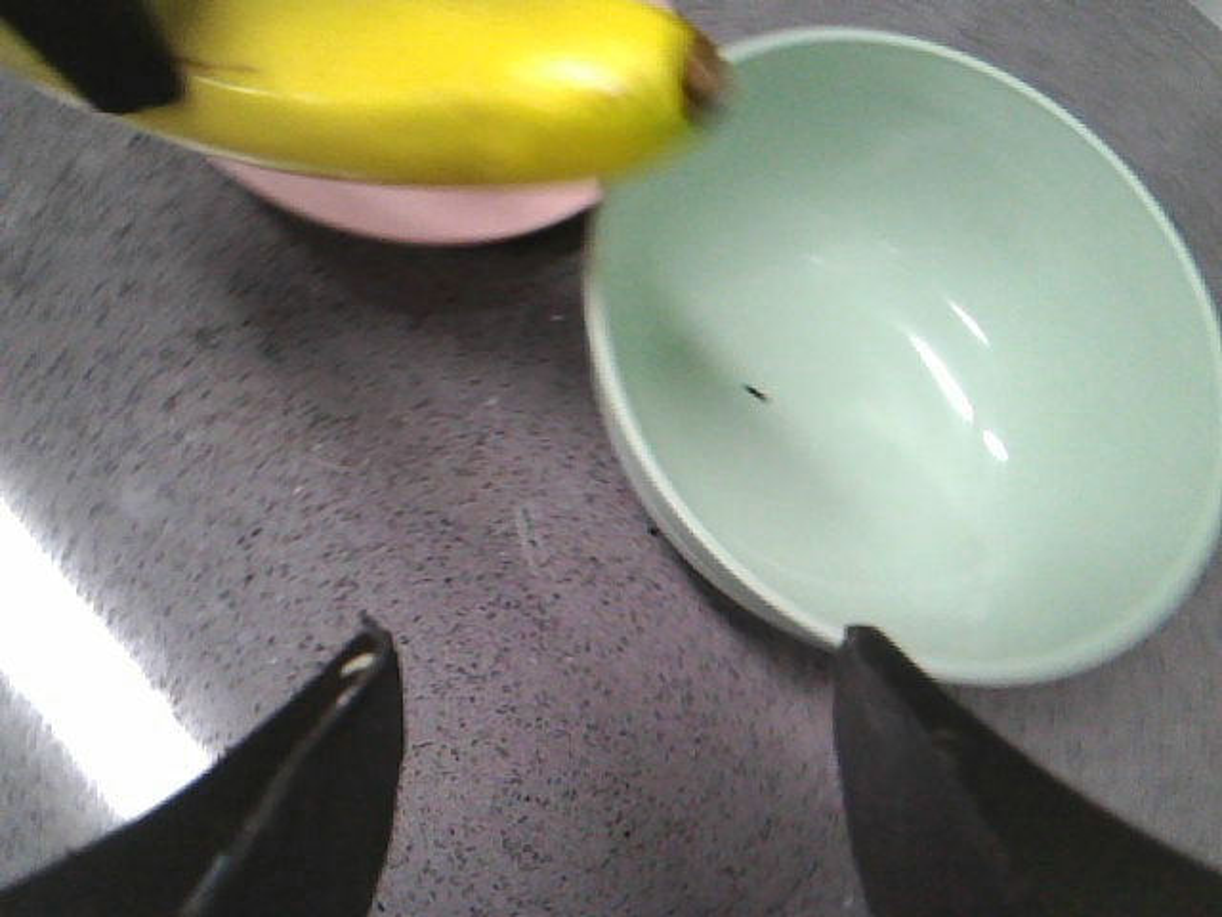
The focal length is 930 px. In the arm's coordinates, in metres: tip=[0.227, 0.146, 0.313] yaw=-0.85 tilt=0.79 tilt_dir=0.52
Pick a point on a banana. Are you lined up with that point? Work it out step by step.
Banana: at (367, 90)
Going straight down, the gripper lands at: (498, 789)
Gap right in the image ≈ -0.043 m
Gap up in the image ≈ 0.133 m
Image right, in the arm's axes = (cos(yaw), sin(yaw)) = (cos(-0.85), sin(-0.85)) = (0.660, -0.751)
Image up, in the arm's axes = (-sin(yaw), cos(yaw)) = (0.751, 0.660)
Move = gap right × image right + gap up × image up = -0.043 × (0.660, -0.751) + 0.133 × (0.751, 0.660) = (0.072, 0.120) m
Goal = tip + move = (0.227, 0.146) + (0.072, 0.120) = (0.299, 0.266) m
Length of the move = √(0.072² + 0.120²) = 0.140 m
Lined up (within 0.02 m)? 0.140 ≥ 0.02, so no
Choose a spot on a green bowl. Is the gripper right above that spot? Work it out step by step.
Green bowl: at (905, 329)
Going straight down, the gripper lands at: (498, 789)
Gap right in the image ≈ 0.150 m
Gap up in the image ≈ 0.163 m
Image right, in the arm's axes = (cos(yaw), sin(yaw)) = (cos(-0.85), sin(-0.85)) = (0.660, -0.751)
Image up, in the arm's axes = (-sin(yaw), cos(yaw)) = (0.751, 0.660)
Move = gap right × image right + gap up × image up = 0.150 × (0.660, -0.751) + 0.163 × (0.751, 0.660) = (0.221, -0.005) m
Goal = tip + move = (0.227, 0.146) + (0.221, -0.005) = (0.448, 0.141) m
Length of the move = √(0.221² + (-0.005)²) = 0.221 m
Lined up (within 0.02 m)? 0.221 ≥ 0.02, so no
